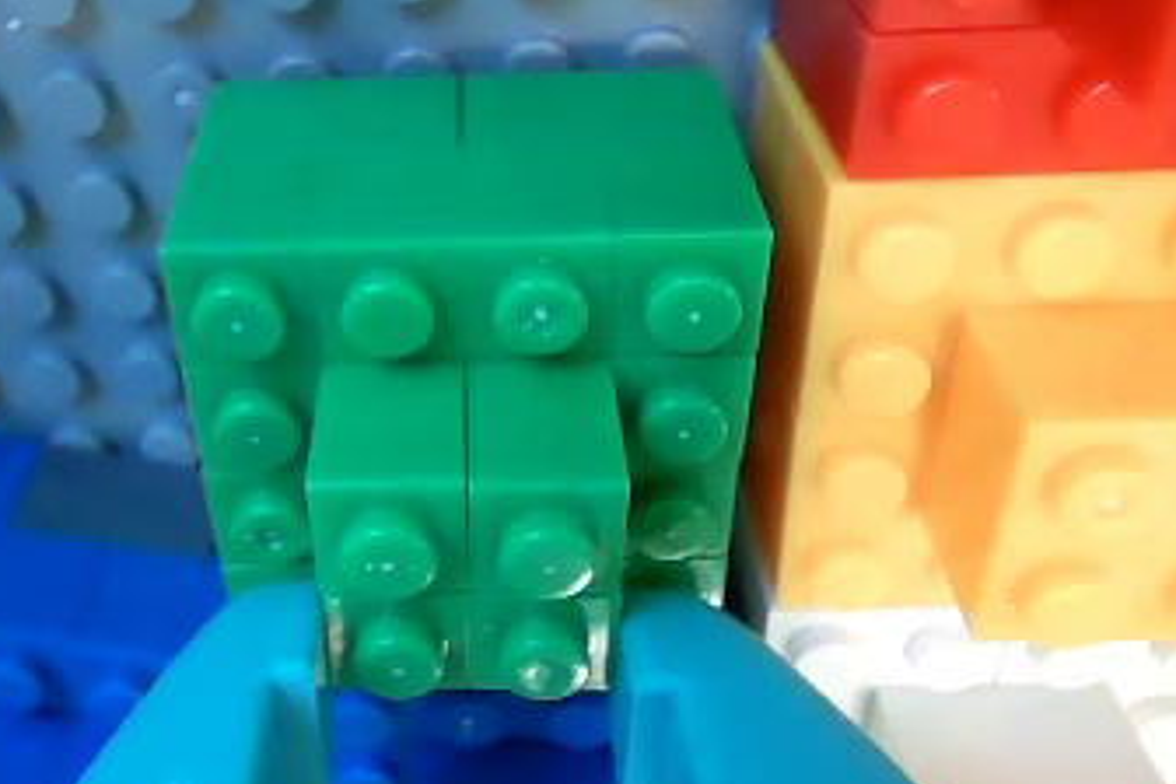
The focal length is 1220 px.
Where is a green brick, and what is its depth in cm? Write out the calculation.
Location: (551, 481)
Endpoints: (546, 364), (550, 595)
Size in pixels = sqrt((550 - 546)^2 + (595 - 364)^2) = 231 px
True size ≈ 1.2 cm
Distance = focal length * true size / size in pixels = 1220 * 1.2 / 231 = 6.3 cm
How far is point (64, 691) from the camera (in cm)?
8.6
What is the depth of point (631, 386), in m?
0.067
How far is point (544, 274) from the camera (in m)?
0.062
